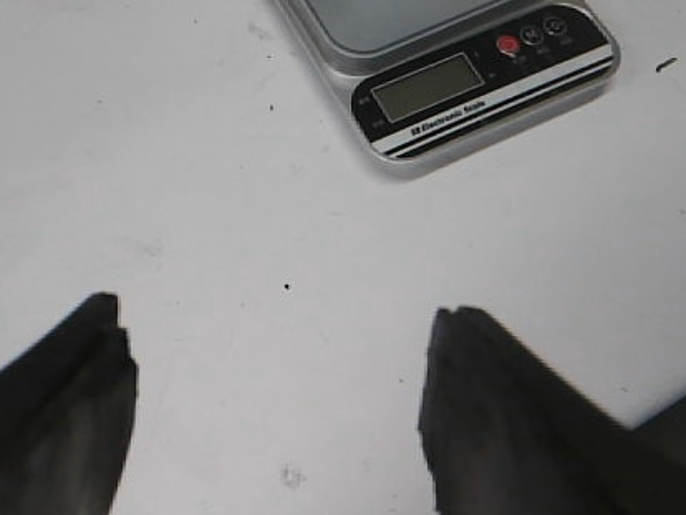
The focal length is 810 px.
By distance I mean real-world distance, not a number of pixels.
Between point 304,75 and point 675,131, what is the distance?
0.193m

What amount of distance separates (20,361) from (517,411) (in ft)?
0.188

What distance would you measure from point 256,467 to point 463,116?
0.187m

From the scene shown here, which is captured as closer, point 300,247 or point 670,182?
point 300,247

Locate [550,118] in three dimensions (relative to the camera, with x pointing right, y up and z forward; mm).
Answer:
(107, 72, 421)

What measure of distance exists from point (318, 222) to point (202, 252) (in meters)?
0.057

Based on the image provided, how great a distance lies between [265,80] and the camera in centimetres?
41.5

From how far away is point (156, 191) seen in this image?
0.386 m

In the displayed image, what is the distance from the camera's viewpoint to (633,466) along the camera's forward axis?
8.2 centimetres

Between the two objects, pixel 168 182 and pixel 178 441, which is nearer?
pixel 178 441

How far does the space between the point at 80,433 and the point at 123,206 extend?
0.976 ft

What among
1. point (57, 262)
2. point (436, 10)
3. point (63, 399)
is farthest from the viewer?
point (436, 10)

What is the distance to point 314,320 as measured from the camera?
37.1 centimetres

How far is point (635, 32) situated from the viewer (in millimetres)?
447

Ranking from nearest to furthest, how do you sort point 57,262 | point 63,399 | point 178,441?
point 63,399, point 178,441, point 57,262

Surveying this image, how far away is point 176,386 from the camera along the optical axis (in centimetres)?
35.4

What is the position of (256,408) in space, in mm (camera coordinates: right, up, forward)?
(-37, -64, 354)

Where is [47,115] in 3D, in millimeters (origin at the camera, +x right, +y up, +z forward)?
(-148, 71, 396)

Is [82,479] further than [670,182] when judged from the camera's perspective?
No

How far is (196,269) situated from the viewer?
0.374 m

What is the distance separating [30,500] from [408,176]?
33.1cm

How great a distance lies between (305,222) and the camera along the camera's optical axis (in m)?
0.387

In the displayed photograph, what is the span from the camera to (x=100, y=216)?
14.92 inches
